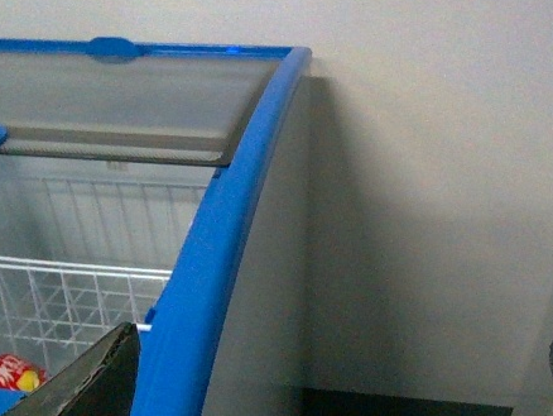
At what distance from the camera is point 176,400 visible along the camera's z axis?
22.4 centimetres

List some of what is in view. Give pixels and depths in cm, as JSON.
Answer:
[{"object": "red drink bottle", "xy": [0, 371], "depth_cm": 62.9}]

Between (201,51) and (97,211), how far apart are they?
29.6 centimetres

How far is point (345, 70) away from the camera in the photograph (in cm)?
70.7

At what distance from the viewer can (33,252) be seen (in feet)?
2.784

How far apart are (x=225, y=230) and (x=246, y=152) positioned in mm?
100

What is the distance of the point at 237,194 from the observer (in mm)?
379

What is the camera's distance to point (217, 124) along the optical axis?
1.596 ft

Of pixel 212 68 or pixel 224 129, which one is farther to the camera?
pixel 212 68

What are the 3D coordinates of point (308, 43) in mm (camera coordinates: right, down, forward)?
(45, -226, 701)

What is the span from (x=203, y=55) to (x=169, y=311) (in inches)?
21.39

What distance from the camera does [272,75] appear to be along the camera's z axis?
634 mm

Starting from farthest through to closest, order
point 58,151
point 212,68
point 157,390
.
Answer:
point 212,68
point 58,151
point 157,390

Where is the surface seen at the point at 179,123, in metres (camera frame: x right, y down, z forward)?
(-0.093, -0.081, 0.493)

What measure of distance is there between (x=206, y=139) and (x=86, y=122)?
0.459ft

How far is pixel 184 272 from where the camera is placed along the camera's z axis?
0.985 feet

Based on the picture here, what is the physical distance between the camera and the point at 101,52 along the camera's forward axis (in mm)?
759

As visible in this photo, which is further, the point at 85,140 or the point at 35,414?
the point at 85,140
